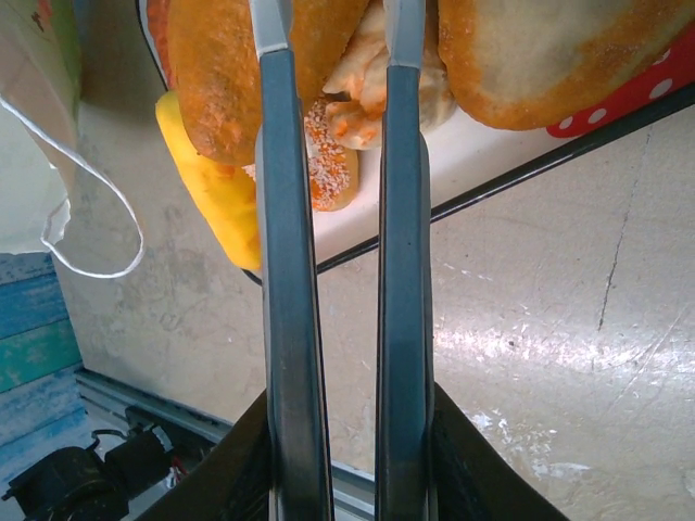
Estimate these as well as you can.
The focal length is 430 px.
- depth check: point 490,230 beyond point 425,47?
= yes
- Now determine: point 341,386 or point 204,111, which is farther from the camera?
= point 341,386
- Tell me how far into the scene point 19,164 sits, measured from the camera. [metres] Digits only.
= 0.269
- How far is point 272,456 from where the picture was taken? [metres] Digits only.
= 0.077
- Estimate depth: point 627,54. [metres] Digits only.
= 0.127
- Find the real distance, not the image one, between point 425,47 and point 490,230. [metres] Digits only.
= 0.091
